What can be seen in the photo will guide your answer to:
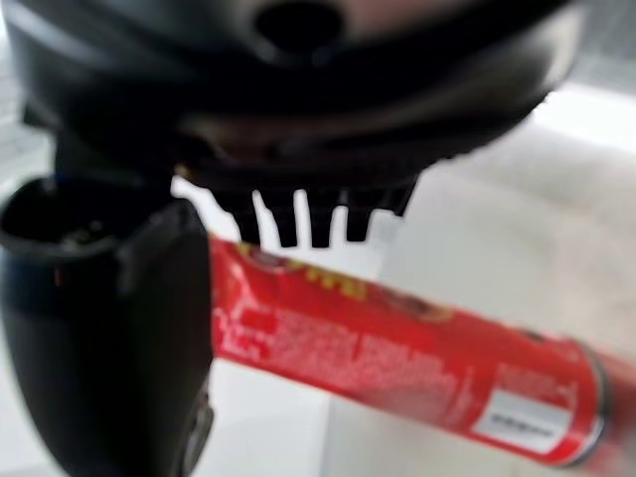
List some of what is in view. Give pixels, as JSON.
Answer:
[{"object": "can", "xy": [398, 348]}]

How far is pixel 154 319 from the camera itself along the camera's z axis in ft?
0.20

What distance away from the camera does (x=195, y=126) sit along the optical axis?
0.05 m

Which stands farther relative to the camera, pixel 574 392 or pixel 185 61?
pixel 574 392

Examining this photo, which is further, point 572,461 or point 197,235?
point 572,461

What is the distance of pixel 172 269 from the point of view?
64mm

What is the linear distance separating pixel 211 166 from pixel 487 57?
0.05 metres

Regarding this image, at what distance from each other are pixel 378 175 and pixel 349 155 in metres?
0.01

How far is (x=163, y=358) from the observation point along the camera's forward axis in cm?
6.5

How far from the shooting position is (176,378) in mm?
69

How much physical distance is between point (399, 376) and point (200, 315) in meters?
0.10

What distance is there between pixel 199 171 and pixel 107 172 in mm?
16

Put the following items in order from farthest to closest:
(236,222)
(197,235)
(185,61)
1. (236,222)
2. (197,235)
3. (185,61)

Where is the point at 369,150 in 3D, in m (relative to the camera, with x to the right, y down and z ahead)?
(0.011, -0.020, 0.062)

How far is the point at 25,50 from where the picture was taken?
0.05m

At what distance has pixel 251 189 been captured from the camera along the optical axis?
76mm

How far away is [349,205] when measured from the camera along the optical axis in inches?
4.64

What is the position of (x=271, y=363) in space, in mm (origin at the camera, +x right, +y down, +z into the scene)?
(-23, 57, 150)
